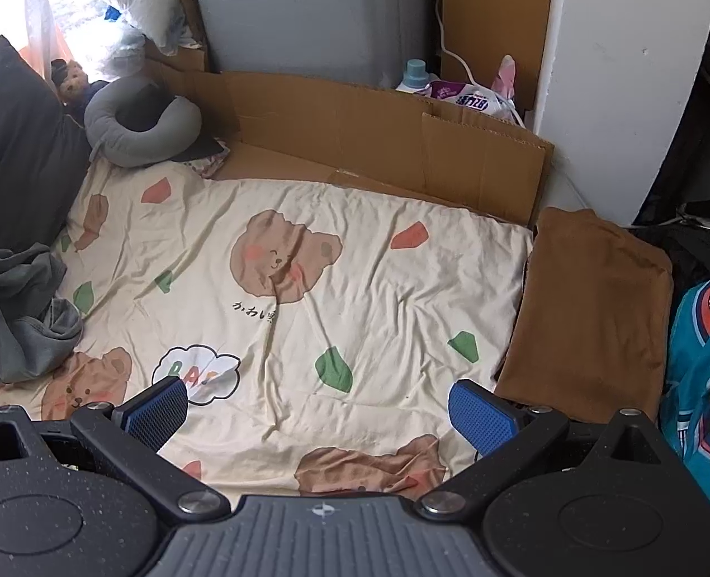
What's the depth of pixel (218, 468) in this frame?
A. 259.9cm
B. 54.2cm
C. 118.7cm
B.
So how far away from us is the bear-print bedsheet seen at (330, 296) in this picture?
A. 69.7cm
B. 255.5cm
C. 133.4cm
A.
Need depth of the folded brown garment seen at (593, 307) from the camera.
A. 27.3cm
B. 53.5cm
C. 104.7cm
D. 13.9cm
B.
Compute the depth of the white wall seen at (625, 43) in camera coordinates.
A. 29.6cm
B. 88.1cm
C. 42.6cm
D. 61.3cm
C.
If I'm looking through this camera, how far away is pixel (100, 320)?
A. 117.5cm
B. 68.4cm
B.
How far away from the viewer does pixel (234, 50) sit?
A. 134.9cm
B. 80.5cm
B.
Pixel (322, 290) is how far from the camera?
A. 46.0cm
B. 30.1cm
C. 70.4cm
C.
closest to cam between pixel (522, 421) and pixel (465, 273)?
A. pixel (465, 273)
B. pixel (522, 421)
B.
